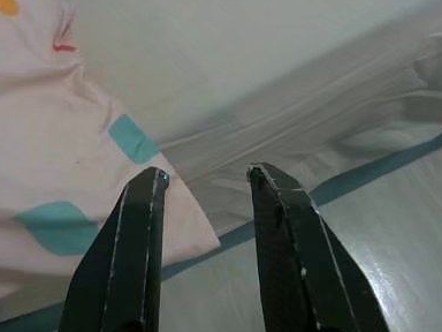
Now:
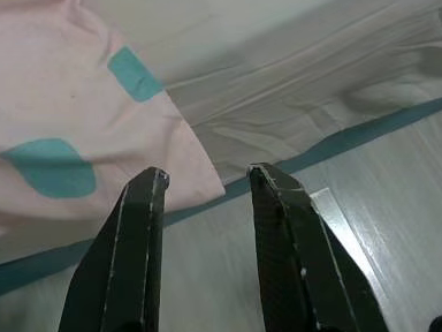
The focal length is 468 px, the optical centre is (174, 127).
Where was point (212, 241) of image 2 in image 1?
[217, 289]
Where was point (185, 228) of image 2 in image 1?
[190, 277]
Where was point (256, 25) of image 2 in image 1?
[244, 86]
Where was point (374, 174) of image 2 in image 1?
[374, 216]
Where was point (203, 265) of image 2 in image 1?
[209, 314]
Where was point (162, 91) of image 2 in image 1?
[159, 153]
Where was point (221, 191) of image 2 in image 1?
[217, 244]
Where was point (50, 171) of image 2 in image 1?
[57, 230]
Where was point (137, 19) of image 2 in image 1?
[135, 84]
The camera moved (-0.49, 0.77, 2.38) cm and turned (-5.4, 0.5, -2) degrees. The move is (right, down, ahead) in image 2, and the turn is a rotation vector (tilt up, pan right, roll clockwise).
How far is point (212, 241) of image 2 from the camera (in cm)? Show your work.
In image 1: (217, 289)
Lens distortion: small
With the camera's turn undone = (217, 289) rotated by (5.4, -0.5, 2) degrees = (207, 242)
Disparity in x = 207 - 212 = -5 px, too small to triangulate
Depth by eye ≈ 69.2 cm
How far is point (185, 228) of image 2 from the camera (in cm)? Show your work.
In image 1: (190, 277)
Lens distortion: small
With the camera's turn undone = (190, 277) rotated by (5.4, -0.5, 2) degrees = (181, 230)
Disparity in x = 181 - 185 = -4 px, too small to triangulate
Depth by eye ≈ 70.1 cm
